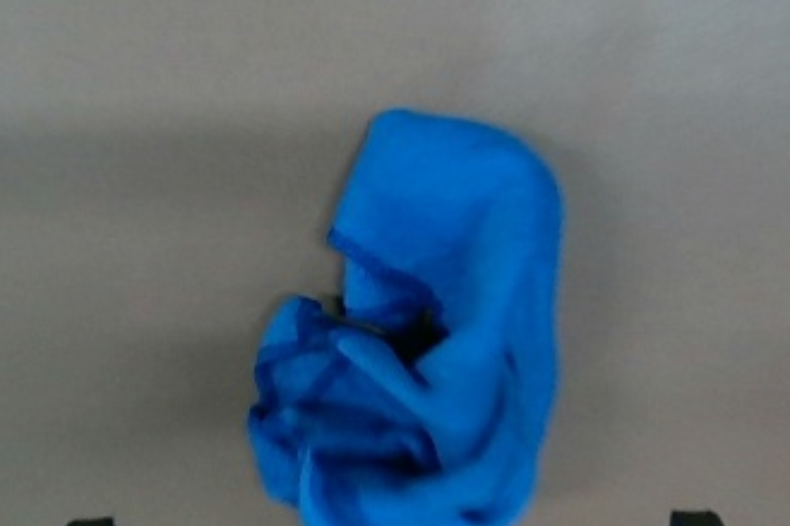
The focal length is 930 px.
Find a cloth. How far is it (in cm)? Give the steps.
Location: (399, 411)
Endpoints: (269, 325), (555, 391)
Size in pixels = sqrt((555 - 269)^2 + (391 - 325)^2) = 294 px
True size: about 9.6 cm
Depth = focal length * true size / size in pixels = 930 * 9.6 / 294 = 30.4 cm
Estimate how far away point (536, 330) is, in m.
0.290
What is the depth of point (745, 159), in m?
0.315
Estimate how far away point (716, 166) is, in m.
0.315
